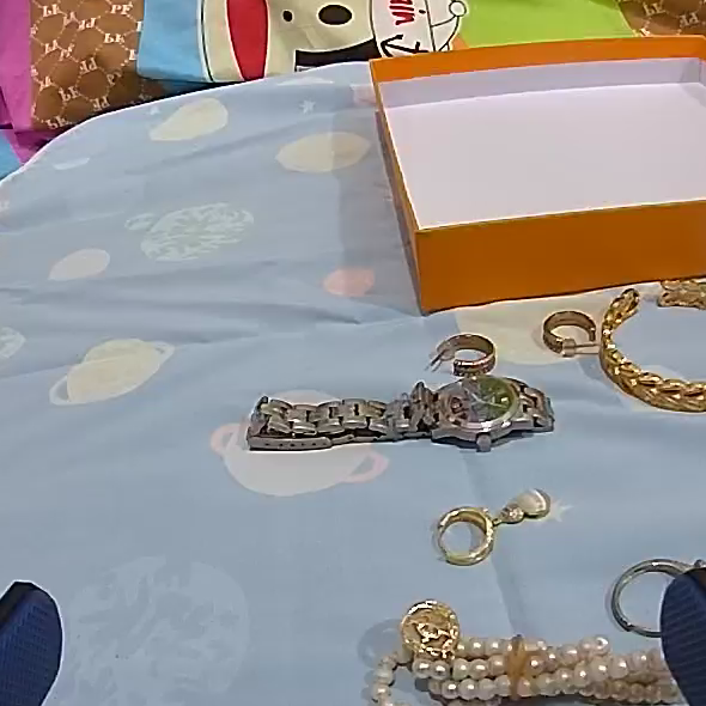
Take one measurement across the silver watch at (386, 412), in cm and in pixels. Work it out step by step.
True span ≈ 8.4 cm
Endpoints: (253, 412), (552, 412)
Span in pixels = 552 - 253 = 299 px
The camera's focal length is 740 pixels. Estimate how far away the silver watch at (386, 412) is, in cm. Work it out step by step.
Distance = focal length · true span / span in pixels = 740 · 8.4 / 299 = 20.8 cm
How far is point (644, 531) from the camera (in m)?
0.167
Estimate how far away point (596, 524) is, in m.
0.171
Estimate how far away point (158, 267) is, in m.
0.300
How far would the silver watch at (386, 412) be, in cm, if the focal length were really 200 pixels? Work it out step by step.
Distance = focal length · true span / span in pixels = 200 · 8.4 / 299 = 5.6 cm
